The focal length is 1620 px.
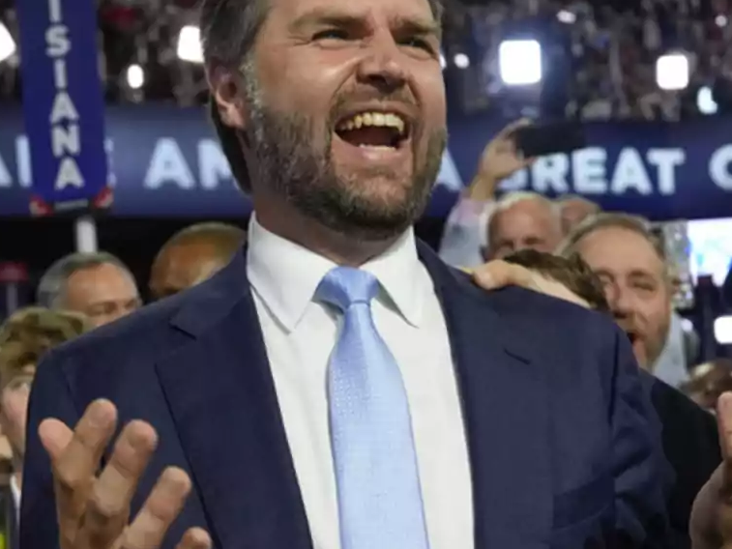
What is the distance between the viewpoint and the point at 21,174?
11.7 m

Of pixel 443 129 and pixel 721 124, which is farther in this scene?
pixel 721 124

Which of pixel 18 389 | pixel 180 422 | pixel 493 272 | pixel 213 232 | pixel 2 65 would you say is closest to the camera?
pixel 180 422

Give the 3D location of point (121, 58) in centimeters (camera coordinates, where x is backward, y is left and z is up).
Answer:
(-1188, 181, 160)

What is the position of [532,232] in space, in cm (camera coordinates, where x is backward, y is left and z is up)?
(-382, -39, 10)

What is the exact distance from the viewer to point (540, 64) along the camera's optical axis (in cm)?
880

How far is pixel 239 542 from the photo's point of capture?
1.46 metres

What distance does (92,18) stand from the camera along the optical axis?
20.0ft

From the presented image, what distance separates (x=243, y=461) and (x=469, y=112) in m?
10.7

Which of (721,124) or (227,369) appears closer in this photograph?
(227,369)

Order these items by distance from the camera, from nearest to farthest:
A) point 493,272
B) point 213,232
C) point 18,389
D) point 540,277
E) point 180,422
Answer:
point 180,422, point 493,272, point 540,277, point 18,389, point 213,232

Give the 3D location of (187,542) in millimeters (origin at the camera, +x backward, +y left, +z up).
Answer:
(-1234, 136, -204)

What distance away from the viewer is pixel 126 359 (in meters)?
1.56

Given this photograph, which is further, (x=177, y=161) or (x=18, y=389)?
(x=177, y=161)

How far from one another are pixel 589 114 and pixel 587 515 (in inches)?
430

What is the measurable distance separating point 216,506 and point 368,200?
1.08 ft

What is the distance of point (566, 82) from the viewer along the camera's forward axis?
1194cm

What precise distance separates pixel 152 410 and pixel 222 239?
224 centimetres

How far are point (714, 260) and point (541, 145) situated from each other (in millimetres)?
8366

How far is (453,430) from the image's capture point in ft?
5.12

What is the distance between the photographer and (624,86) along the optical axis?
40.6ft

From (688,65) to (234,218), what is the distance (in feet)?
12.0

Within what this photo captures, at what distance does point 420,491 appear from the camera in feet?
4.92
